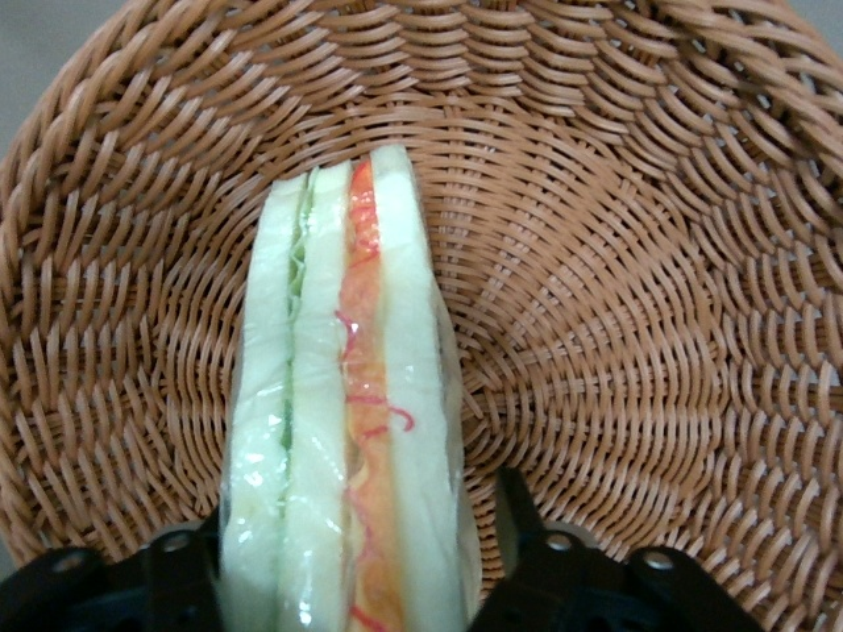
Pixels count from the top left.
gripper tip distance to the wicker basket @ [632, 263] (centimeters) = 11.2
gripper lateral delta to the sandwich @ [343, 394] (centimeters; positive means right) = -0.6
Up or down in image to aim the gripper at the sandwich @ [343, 394] = up
